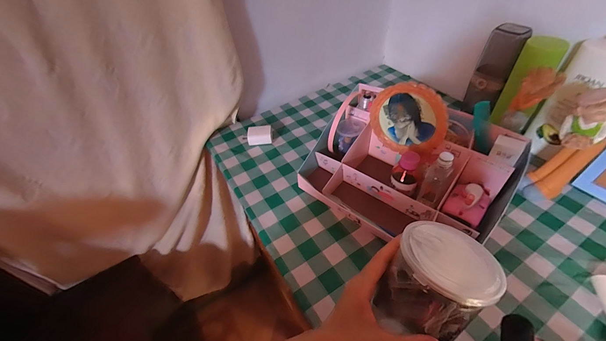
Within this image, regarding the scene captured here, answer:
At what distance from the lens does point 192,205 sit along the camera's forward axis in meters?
0.75

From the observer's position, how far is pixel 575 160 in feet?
1.41

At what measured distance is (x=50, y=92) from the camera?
1.478 ft

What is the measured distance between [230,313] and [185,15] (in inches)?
42.35

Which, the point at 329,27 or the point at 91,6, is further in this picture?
the point at 329,27

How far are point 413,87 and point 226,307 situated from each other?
3.574ft

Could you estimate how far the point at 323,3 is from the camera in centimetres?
70.3

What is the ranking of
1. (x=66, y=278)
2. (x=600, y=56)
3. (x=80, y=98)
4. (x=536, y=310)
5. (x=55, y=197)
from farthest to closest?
(x=66, y=278) > (x=55, y=197) > (x=80, y=98) > (x=600, y=56) > (x=536, y=310)

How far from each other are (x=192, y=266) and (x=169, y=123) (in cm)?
51.4

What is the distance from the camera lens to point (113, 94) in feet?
1.70

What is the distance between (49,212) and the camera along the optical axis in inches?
22.21

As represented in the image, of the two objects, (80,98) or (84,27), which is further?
(80,98)

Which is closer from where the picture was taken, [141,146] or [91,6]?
[91,6]

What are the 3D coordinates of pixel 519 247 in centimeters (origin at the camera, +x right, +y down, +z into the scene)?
(33.5, 11.9, 41.9)

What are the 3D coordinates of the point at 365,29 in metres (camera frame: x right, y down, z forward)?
(0.181, -0.411, 0.787)

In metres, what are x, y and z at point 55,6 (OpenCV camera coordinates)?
(-0.391, -0.260, 0.429)

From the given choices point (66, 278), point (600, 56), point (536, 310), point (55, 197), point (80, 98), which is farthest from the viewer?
point (66, 278)

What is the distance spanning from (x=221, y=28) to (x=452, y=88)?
58.4cm

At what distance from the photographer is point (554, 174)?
454 mm

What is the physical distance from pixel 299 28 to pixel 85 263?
31.56 inches

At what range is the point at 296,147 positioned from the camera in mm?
622

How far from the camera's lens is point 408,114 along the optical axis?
1.511ft

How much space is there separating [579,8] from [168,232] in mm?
1019
